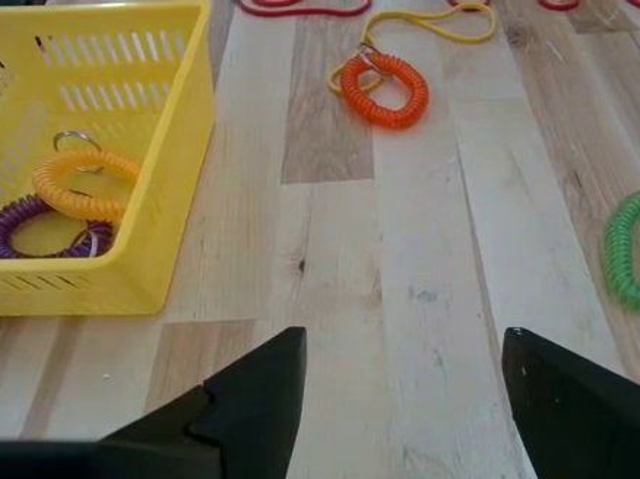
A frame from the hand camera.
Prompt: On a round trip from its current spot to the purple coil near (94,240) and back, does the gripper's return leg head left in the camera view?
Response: no

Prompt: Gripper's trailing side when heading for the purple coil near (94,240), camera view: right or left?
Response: right

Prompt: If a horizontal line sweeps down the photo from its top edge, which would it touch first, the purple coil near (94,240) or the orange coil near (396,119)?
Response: the orange coil

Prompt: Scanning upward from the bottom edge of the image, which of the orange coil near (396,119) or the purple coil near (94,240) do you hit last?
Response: the orange coil

